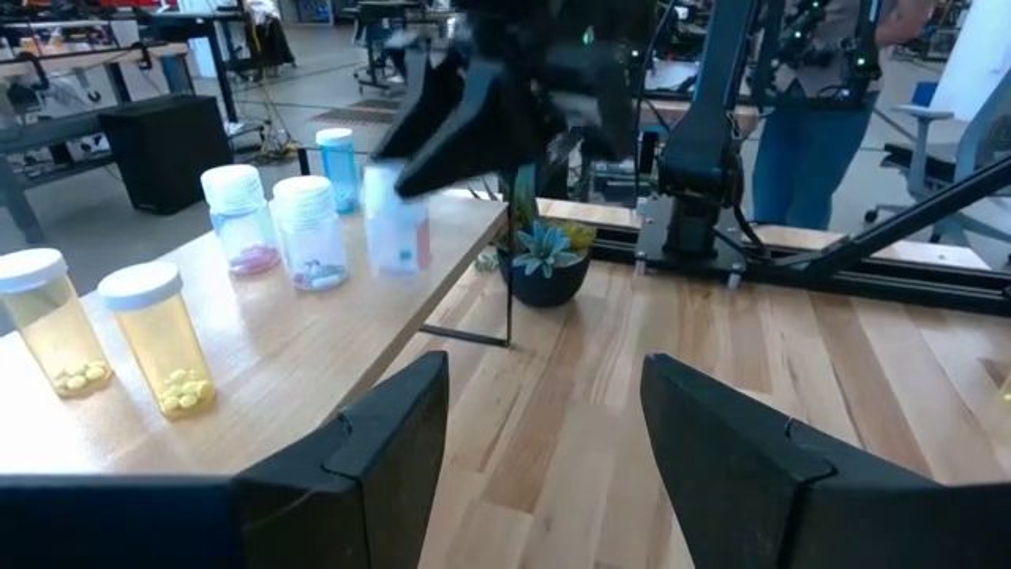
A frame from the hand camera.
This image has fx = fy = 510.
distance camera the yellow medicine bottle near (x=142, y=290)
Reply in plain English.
Along the camera's viewing axis, the yellow medicine bottle near (x=142, y=290) is 18.9 cm out.
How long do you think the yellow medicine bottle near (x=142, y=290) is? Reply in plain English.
Lengthwise, the yellow medicine bottle near (x=142, y=290) comes in at around 6.7 cm.
